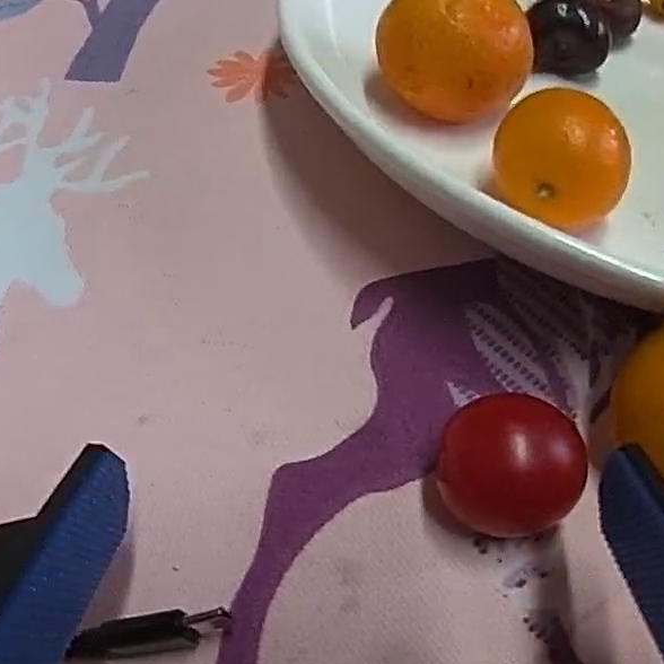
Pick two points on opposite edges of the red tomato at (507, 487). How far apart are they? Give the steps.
Real size ≈ 2.9 cm
Endpoints: (498, 538), (525, 394)
Size in the image = sqrt((525 - 498)^2 + (538 - 394)^2) = 147 px
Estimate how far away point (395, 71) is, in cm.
19.5
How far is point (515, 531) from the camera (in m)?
0.127
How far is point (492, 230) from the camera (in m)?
0.145
